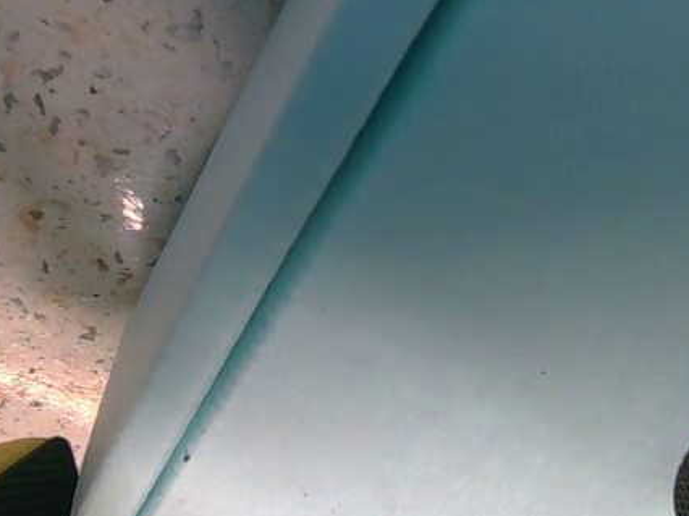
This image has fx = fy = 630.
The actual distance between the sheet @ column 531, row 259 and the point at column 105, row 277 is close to 71 millimeters.
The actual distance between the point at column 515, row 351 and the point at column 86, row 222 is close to 68 millimeters.
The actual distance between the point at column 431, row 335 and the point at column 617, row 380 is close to 28 millimeters.
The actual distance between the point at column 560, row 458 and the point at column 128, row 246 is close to 75 millimeters.
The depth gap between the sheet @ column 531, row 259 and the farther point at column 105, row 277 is 34 millimeters.
